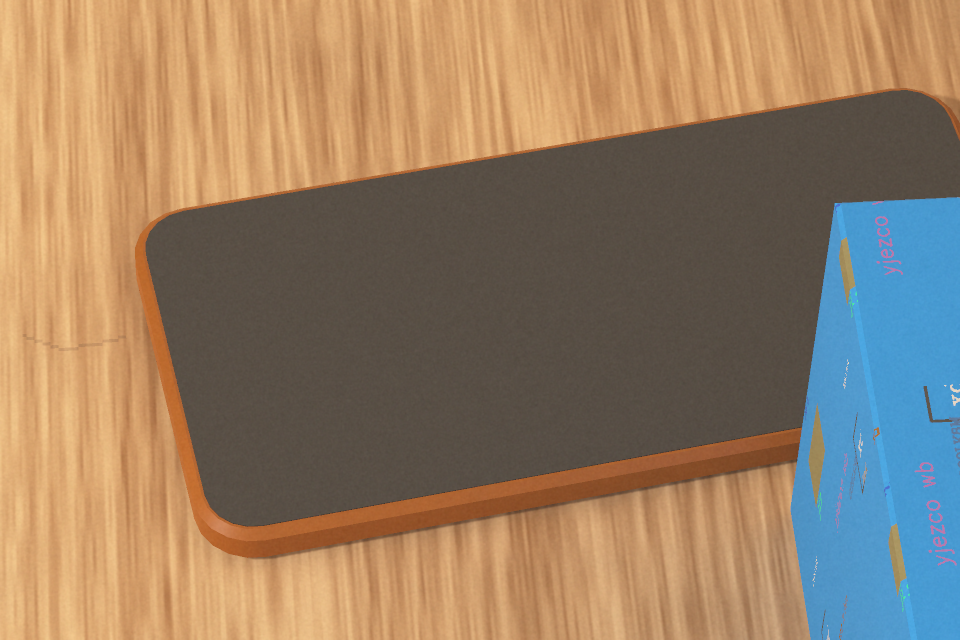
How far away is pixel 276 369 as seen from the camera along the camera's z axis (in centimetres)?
71.9

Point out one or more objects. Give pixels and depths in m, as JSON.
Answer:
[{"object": "phone", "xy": [514, 319], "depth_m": 0.727}]

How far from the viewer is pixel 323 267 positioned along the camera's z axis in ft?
2.407

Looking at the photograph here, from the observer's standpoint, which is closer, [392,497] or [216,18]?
[392,497]

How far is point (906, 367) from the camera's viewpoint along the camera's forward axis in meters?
0.625

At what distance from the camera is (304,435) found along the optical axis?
710mm

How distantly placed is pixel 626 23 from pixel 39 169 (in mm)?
117

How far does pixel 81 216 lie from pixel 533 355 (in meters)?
0.091

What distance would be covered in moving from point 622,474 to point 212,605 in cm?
7.5

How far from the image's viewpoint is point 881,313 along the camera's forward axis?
0.631 metres

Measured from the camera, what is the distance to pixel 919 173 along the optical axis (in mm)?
750

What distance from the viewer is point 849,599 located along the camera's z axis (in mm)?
651

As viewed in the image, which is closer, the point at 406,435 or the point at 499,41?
the point at 406,435

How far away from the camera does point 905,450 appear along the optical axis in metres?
0.615

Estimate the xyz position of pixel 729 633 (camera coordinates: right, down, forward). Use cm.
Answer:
(4.3, 5.4, 69.7)

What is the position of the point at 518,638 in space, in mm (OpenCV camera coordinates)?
(7, 54, 695)

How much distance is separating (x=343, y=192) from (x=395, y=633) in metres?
0.092
